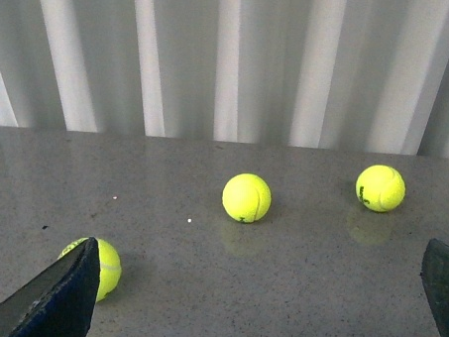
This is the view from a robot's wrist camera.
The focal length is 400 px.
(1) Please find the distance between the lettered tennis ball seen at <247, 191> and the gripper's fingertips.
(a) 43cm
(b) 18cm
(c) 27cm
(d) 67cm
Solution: (a) 43cm
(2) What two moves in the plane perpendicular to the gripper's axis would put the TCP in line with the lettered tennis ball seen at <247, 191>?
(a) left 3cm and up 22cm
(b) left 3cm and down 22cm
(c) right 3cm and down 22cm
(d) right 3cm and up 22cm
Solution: (c) right 3cm and down 22cm
